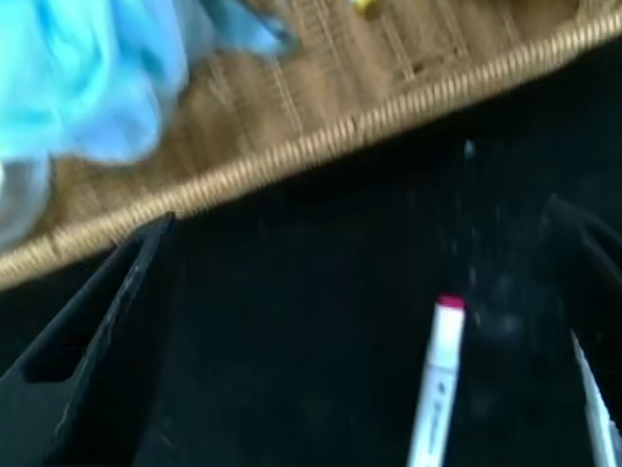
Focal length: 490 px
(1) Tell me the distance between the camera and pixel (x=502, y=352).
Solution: Roughly 10.3 in.
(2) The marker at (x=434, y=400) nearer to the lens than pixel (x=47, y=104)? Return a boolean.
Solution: False
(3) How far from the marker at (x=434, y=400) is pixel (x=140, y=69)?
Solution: Roughly 8.1 in.
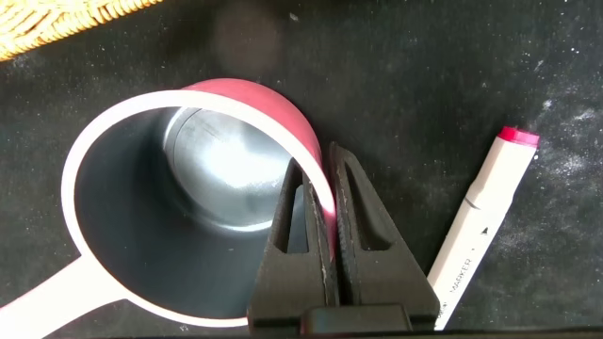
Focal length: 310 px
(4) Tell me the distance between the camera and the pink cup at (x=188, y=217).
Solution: Roughly 4.6 in.
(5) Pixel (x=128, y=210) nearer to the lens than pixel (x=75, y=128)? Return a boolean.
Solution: True
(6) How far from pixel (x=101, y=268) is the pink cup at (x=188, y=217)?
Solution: Roughly 1.5 in.
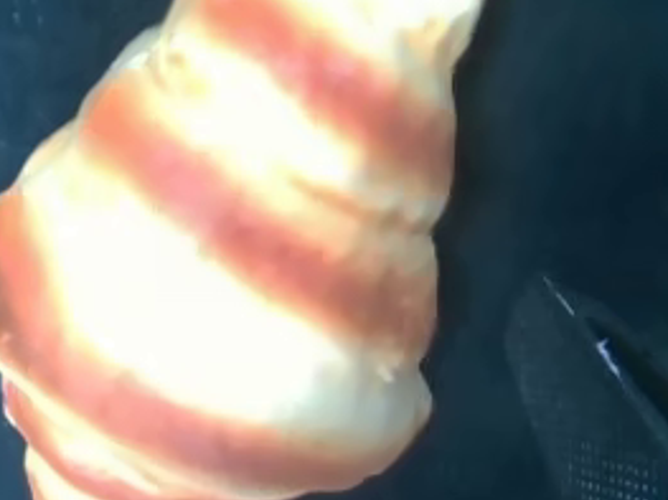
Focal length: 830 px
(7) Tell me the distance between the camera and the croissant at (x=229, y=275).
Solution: Roughly 4.6 in.
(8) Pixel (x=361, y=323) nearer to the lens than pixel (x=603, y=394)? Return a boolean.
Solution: False
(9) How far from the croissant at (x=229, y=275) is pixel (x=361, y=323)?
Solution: Roughly 0.9 in.
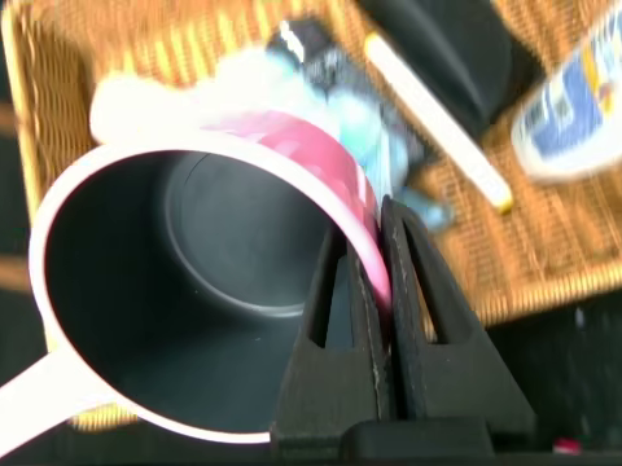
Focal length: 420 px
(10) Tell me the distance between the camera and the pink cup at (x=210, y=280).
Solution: Roughly 4.9 in.
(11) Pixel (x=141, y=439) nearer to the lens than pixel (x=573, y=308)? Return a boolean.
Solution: False
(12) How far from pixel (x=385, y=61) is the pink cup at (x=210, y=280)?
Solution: Roughly 9.5 in.
